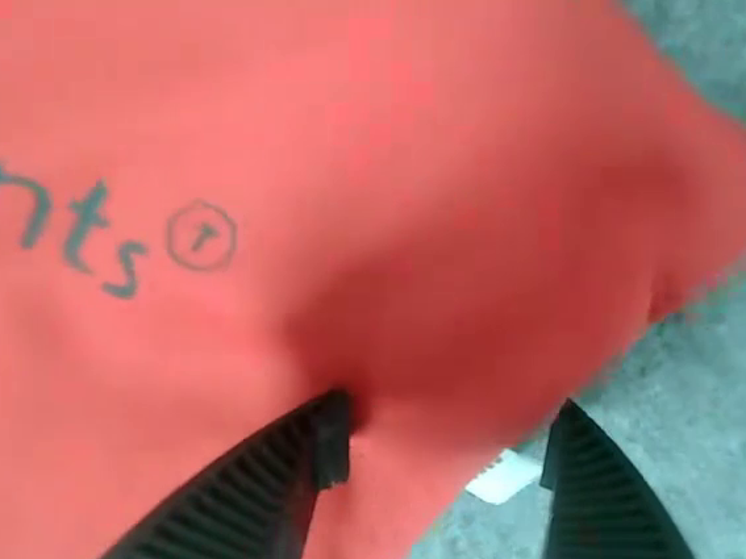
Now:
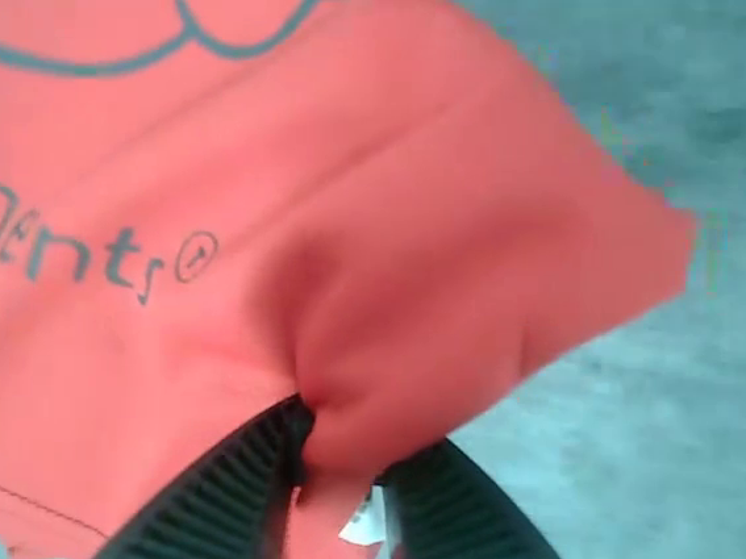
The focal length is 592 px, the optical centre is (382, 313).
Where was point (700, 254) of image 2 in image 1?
out of view
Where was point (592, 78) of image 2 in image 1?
out of view
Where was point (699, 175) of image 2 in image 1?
out of view
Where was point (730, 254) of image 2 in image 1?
out of view
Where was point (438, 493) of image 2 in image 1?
on the gripper
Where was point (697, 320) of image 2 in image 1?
out of view
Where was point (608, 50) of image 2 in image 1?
out of view
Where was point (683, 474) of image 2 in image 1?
out of view
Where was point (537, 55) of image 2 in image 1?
out of view
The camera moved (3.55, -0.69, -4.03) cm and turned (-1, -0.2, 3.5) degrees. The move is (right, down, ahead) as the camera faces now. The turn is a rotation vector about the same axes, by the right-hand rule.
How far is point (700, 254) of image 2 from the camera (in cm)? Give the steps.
Same point in image 1: out of view, so can't triangulate
Depth ≈ 15.0 cm
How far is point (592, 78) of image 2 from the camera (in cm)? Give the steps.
Same point in image 1: out of view, so can't triangulate
Depth ≈ 13.8 cm
